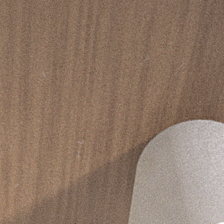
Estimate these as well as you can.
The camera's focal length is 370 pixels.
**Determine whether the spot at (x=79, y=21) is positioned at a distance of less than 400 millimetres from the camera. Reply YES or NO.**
YES

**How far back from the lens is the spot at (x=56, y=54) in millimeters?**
163 millimetres

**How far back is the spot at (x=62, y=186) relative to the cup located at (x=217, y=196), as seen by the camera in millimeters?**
84 millimetres

